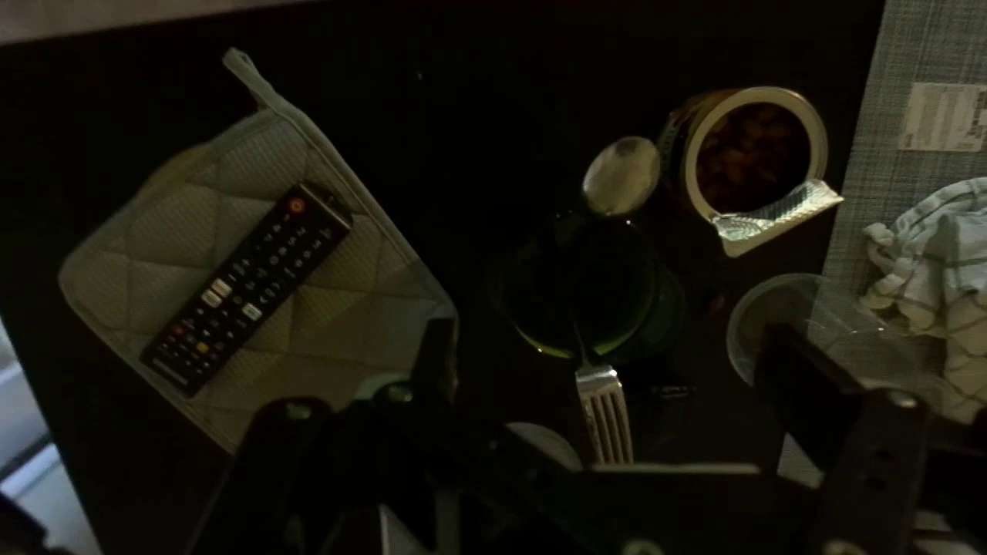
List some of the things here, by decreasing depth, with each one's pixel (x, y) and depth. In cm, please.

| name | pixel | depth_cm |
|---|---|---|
| quilted gray pot holder | [364, 314] | 39.2 |
| white striped cloth | [932, 259] | 39.0 |
| gray woven placemat | [918, 41] | 37.1 |
| black remote control | [308, 223] | 35.2 |
| opened can of nuts | [751, 163] | 34.8 |
| metal fork | [599, 388] | 29.6 |
| metal spoon | [624, 174] | 25.9 |

